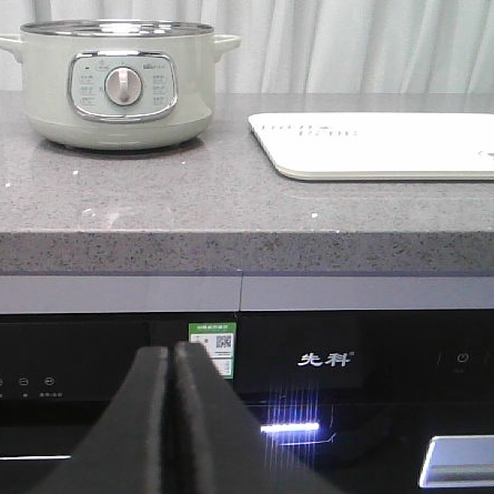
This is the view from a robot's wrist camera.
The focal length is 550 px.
Let's figure out how wide the round dial is.
Around 3.8 centimetres, I'd say.
the depth at the round dial?
It's about 58.5 centimetres away.
